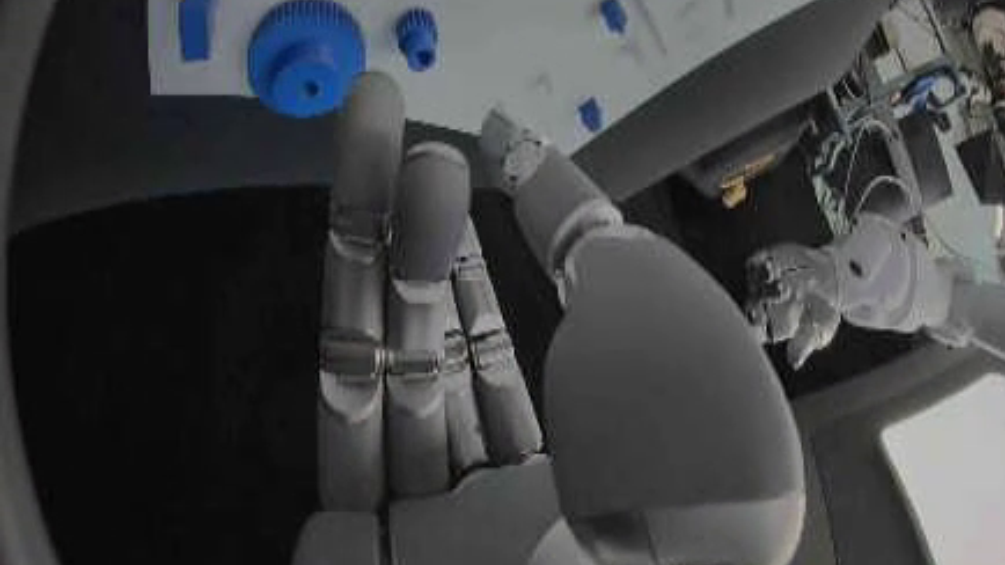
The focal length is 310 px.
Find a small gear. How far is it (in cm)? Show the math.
Position in the image: (417, 38)
Edges: (415, 8), (415, 70)
Size in pixels = 70 - 8 = 62 px
Actual size ≈ 2.7 cm
Distance = focal length × actual size / size in pixels = 310 × 2.7 / 62 = 13.5 cm
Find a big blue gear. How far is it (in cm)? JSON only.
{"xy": [306, 56], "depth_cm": 9.8}
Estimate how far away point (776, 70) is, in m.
0.34
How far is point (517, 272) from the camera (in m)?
0.87
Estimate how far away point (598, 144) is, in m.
0.40
